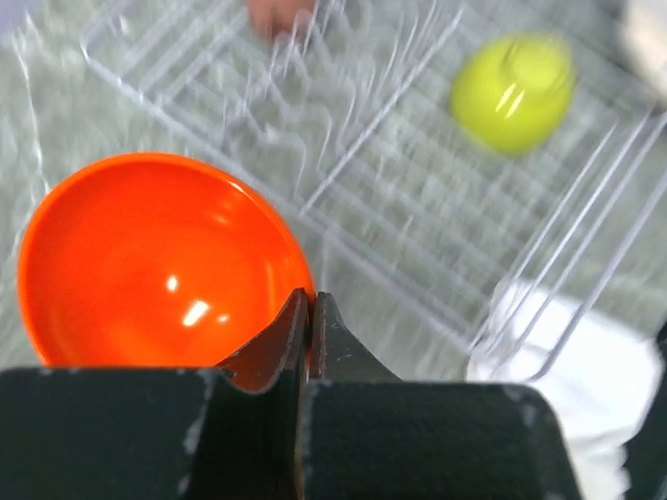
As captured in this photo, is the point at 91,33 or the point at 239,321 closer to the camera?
the point at 239,321

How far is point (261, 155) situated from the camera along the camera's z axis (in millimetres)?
407

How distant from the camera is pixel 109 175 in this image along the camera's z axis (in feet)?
0.464

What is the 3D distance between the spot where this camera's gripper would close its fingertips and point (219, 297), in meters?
0.055

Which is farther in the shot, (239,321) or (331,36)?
(331,36)

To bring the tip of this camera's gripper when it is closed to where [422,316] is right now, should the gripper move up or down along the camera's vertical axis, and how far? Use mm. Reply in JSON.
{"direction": "down", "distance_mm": 42}

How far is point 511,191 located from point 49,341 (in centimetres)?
40.0

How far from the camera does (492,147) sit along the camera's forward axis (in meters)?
0.379

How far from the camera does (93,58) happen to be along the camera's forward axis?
1.369 feet

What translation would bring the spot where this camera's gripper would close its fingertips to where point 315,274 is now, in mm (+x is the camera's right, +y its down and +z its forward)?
(-10, 3, 240)

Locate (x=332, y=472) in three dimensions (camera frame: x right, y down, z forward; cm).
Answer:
(0.0, 1.6, 2.9)

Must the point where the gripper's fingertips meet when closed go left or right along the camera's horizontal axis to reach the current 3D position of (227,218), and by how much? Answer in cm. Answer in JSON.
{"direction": "left", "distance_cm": 3.7}

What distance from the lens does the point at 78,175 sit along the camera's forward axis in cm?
13.7

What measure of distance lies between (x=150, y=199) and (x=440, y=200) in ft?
1.012

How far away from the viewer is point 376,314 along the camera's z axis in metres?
0.385

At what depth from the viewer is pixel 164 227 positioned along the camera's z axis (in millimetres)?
172

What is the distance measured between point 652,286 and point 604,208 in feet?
0.294

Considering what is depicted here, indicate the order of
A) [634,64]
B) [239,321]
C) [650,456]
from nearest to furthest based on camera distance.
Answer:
[239,321], [650,456], [634,64]

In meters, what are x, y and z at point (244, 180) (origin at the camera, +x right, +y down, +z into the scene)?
(-0.087, -0.071, 0.403)

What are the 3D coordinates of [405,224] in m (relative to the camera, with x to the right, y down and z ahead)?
(0.073, -0.028, 0.401)

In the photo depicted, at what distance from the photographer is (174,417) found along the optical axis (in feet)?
0.104

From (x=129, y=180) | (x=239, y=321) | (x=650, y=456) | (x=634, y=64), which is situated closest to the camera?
(x=129, y=180)

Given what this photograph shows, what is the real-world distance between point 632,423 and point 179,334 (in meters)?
0.406

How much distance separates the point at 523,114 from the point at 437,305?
0.613ft

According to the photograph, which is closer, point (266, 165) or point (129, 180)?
point (129, 180)

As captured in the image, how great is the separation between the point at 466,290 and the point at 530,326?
2.58 inches

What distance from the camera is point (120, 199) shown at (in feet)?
0.509
